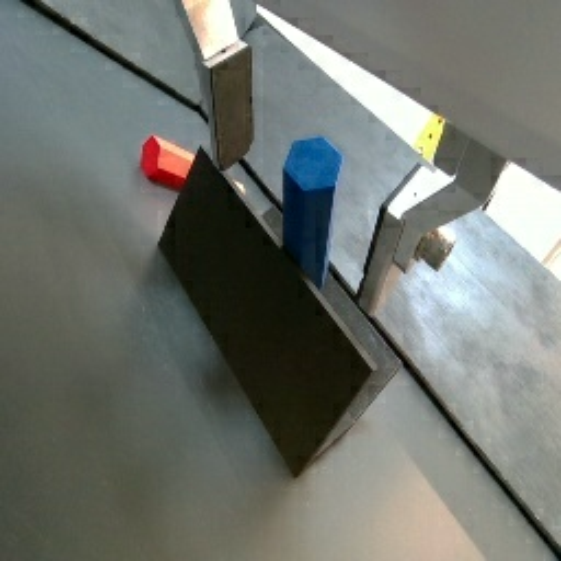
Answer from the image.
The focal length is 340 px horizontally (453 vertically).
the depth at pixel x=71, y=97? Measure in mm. 247mm
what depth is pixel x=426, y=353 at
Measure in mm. 343mm
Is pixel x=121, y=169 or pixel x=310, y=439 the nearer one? Pixel x=310, y=439
